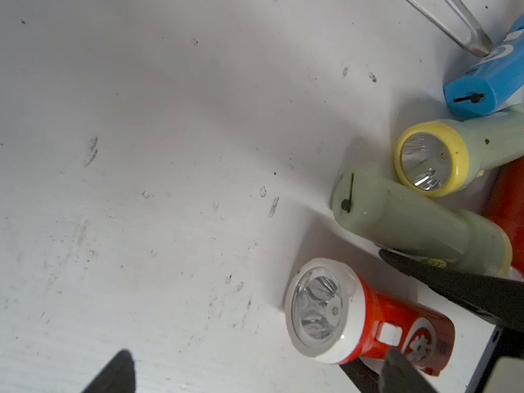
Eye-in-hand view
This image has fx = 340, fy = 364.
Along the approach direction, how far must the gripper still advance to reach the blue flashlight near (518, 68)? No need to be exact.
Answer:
18 cm
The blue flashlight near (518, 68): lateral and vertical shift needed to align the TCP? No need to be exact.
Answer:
right 19 cm, then up 4 cm
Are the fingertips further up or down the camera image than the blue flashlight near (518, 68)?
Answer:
down
